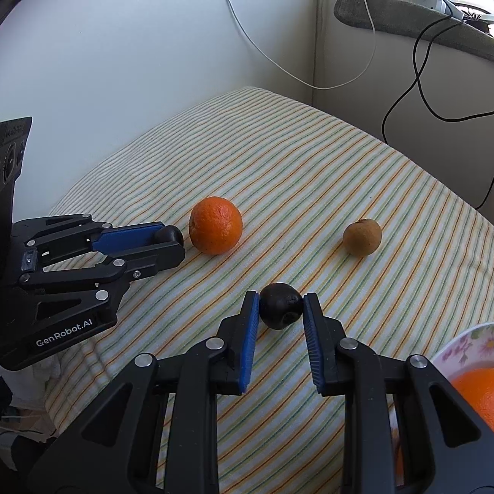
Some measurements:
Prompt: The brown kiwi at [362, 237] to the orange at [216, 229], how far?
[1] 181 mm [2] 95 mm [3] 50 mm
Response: [2] 95 mm

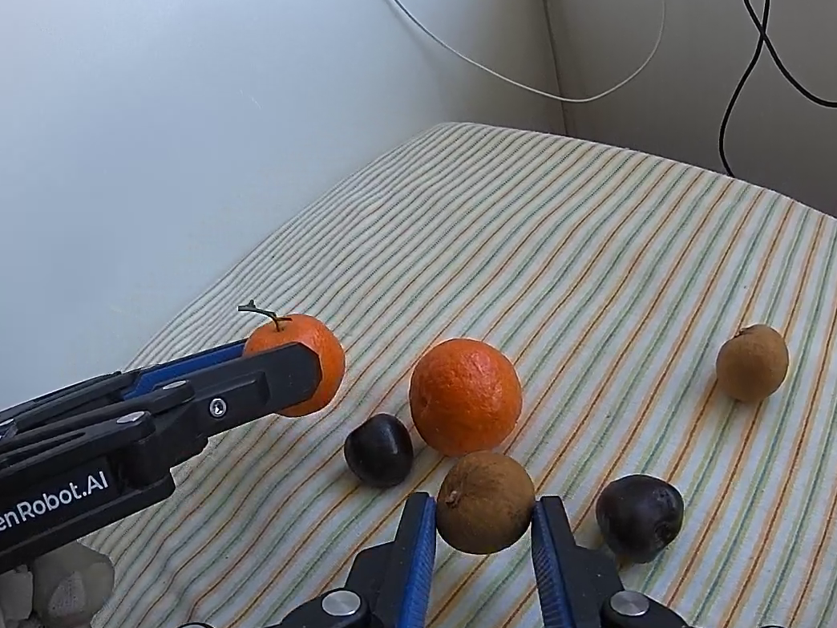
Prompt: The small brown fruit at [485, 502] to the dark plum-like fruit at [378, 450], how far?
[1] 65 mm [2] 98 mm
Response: [1] 65 mm

